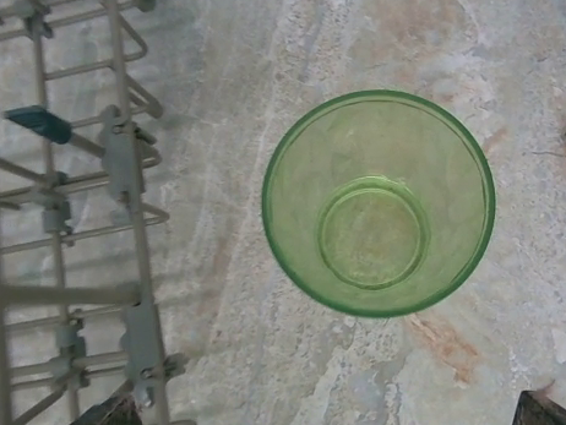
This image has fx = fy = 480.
further back: the spot at pixel (23, 86) or the spot at pixel (509, 234): the spot at pixel (23, 86)
the spot at pixel (461, 97) depth (from camera): 0.265 m
viewer distance to the spot at pixel (246, 200): 0.273 m
the spot at pixel (375, 69) depth: 0.276 m
the spot at pixel (509, 234) to the spot at pixel (461, 97) straight line: 0.081 m
camera depth of the spot at pixel (523, 34): 0.266 m
camera range to the spot at pixel (395, 417): 0.237 m
Euclidean distance the spot at pixel (23, 86) to the spot at pixel (523, 34): 0.299 m
